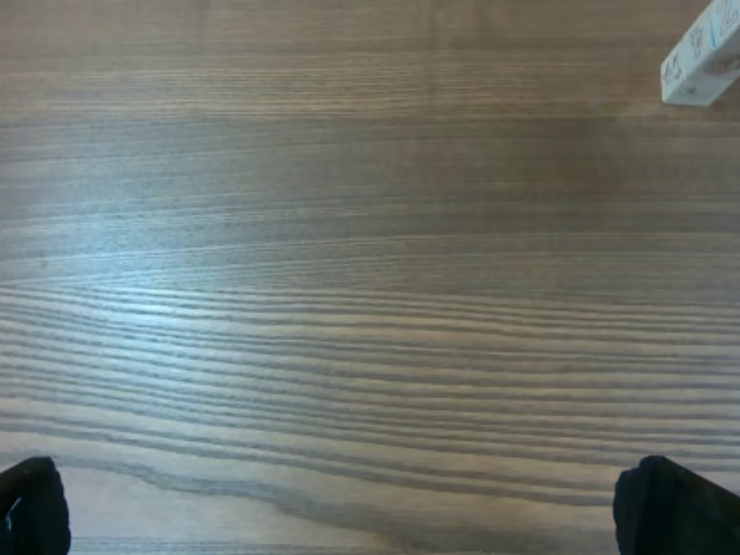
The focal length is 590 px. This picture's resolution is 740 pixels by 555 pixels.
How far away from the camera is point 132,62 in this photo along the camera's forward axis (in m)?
0.413

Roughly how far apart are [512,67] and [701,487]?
0.364 meters

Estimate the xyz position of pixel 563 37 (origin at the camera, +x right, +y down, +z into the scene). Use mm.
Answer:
(131, -163, 402)

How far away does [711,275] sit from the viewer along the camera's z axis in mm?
362

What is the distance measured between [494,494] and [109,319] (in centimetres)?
26.1

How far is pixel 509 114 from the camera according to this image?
0.390 metres

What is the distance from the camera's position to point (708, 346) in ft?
1.159

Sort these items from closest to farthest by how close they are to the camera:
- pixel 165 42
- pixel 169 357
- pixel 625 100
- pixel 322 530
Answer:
pixel 322 530
pixel 169 357
pixel 625 100
pixel 165 42

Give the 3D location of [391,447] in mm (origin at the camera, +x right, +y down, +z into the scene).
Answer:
(12, 101, 348)

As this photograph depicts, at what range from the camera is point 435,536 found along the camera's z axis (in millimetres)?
336

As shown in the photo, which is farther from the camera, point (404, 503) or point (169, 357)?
point (169, 357)

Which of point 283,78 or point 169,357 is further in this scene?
point 283,78

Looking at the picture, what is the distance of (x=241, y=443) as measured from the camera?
13.86 inches

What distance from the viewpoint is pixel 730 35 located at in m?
0.315

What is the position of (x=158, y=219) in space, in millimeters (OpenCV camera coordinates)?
(-141, -38, 385)

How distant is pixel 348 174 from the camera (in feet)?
1.265

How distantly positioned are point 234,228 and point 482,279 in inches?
6.37

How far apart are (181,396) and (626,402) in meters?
0.268

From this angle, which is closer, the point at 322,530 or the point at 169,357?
the point at 322,530

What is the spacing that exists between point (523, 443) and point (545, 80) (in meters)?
0.236

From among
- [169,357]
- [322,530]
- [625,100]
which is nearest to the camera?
[322,530]

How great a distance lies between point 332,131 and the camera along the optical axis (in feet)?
1.289

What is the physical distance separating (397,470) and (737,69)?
12.07 inches
